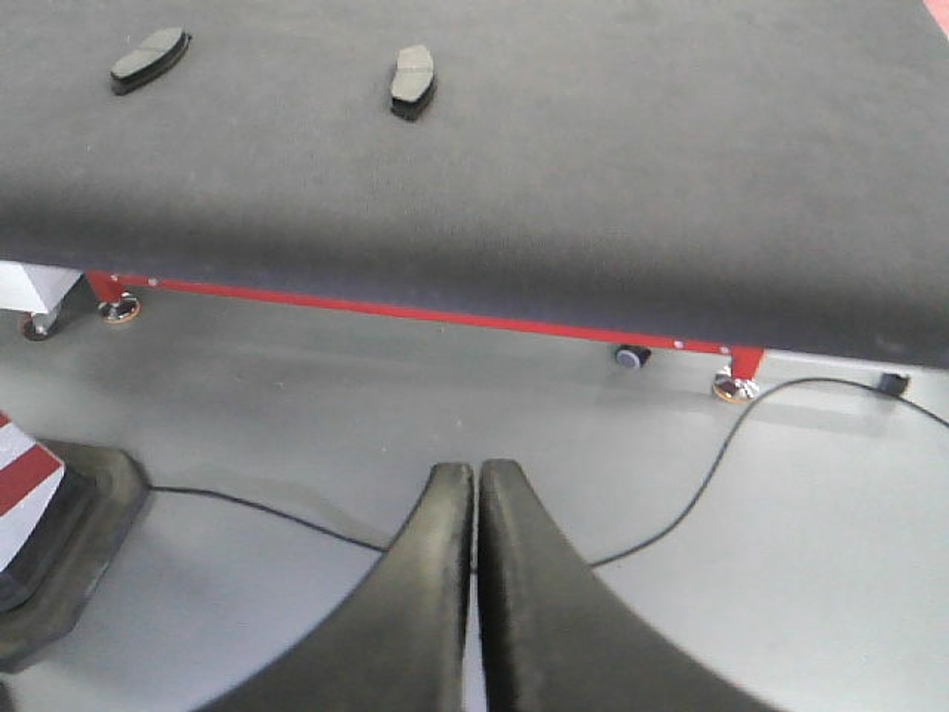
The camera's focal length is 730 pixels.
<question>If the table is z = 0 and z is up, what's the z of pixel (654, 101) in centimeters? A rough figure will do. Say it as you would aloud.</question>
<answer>Zero centimetres</answer>
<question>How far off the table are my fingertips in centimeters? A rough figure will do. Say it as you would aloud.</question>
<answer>Twenty-two centimetres</answer>
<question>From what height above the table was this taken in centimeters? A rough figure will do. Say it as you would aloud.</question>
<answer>Thirty-three centimetres</answer>
